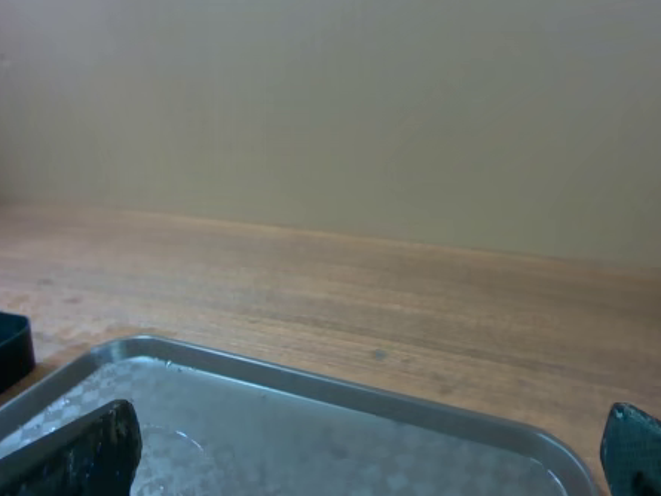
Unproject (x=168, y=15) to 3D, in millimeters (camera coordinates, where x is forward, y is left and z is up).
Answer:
(658, 214, 310)

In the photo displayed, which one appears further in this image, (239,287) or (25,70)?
(25,70)

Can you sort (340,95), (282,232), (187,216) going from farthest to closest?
(187,216) > (282,232) > (340,95)

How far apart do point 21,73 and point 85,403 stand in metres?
0.644

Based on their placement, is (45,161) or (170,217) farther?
(45,161)

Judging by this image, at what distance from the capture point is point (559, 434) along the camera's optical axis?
326mm

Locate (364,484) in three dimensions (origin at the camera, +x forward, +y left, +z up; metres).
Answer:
(0.301, -0.022, -0.149)

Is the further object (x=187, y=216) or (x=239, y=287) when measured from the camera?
(x=187, y=216)

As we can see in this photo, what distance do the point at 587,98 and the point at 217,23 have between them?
462 millimetres

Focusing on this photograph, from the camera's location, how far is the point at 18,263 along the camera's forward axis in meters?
0.657

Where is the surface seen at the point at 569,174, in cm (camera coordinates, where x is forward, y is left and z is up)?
(53.6, -27.7, 8.5)

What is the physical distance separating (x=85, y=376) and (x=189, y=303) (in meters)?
0.132

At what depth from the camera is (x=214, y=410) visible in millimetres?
374

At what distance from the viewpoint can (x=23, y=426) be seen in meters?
0.373

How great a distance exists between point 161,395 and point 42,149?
0.649 m

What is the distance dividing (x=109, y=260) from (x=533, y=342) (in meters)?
0.527

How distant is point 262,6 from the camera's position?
1.972ft

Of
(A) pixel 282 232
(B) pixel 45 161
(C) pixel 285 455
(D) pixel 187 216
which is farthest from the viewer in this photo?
(B) pixel 45 161

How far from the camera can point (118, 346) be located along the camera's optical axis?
44.6 cm

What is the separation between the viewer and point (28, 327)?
42.5 centimetres

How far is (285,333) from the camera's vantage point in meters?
0.467

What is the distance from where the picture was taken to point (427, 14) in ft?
1.734

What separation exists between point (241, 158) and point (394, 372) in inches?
16.62
